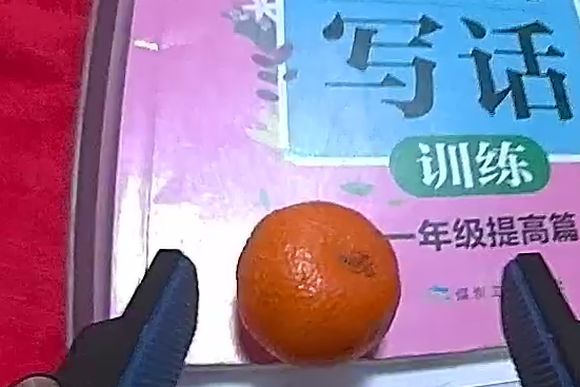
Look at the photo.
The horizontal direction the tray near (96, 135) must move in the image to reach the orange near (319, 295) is right.
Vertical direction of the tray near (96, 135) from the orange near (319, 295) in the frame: up
